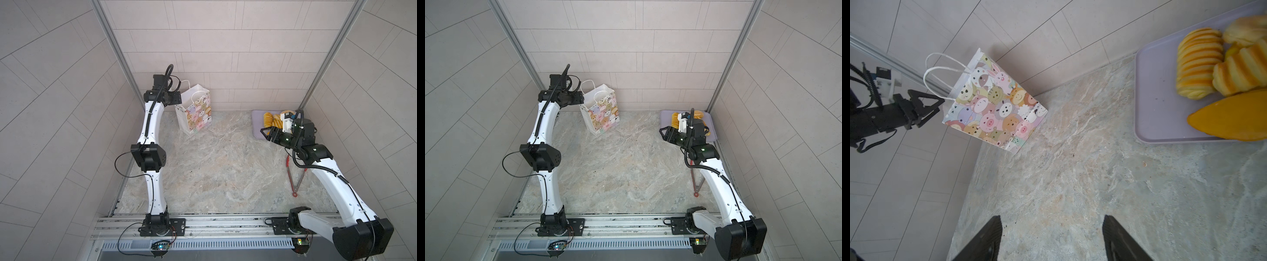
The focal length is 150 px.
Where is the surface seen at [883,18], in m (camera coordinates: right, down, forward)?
(-0.525, -0.364, 0.462)

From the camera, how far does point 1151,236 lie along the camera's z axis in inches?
10.38

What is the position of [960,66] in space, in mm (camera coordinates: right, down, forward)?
(-368, -287, 596)

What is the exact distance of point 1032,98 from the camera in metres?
0.511

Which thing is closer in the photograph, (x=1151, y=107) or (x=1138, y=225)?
(x=1138, y=225)

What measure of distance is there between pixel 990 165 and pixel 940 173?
25.7 centimetres

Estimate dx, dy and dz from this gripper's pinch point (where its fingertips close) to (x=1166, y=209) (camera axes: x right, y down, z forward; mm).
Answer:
(211, 65, 170)

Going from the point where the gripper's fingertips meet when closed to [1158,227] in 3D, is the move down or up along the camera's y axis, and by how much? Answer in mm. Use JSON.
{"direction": "down", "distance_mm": 94}

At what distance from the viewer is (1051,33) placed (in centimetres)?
43.5

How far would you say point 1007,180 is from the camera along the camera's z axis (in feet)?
1.877

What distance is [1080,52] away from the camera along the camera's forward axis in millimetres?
474

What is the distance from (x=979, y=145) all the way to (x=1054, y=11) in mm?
739

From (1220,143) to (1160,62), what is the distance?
0.723ft

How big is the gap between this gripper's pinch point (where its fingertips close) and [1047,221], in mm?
345

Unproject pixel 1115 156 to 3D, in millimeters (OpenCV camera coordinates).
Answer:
(156, 34, 352)

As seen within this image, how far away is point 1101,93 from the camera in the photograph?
0.444 meters

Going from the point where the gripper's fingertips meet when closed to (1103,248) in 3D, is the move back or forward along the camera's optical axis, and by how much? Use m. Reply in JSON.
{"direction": "forward", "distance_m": 0.207}

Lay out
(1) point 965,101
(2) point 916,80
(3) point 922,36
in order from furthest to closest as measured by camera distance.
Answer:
(2) point 916,80 > (3) point 922,36 > (1) point 965,101

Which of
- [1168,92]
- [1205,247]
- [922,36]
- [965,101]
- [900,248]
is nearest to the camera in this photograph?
[1205,247]

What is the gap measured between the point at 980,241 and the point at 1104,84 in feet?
1.564

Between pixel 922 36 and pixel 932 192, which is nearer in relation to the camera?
pixel 922 36

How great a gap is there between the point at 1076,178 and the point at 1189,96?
0.956 feet

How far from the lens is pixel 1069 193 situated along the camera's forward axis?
39.1 cm

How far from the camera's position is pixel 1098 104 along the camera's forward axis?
43.5 cm

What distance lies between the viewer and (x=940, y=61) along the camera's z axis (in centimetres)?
59.2

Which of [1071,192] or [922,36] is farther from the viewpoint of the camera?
[922,36]

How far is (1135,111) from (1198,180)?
17.4 centimetres
